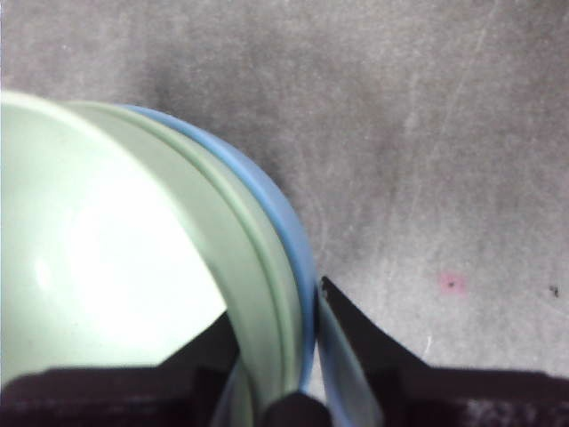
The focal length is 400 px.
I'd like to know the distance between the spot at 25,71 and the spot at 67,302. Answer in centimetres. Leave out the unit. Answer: 14
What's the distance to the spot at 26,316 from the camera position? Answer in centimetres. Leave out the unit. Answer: 15
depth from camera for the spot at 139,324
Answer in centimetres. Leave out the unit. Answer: 15
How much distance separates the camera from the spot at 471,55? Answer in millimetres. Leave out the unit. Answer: 160
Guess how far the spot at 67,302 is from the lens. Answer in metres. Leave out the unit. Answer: 0.16
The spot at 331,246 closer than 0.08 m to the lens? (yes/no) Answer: No.
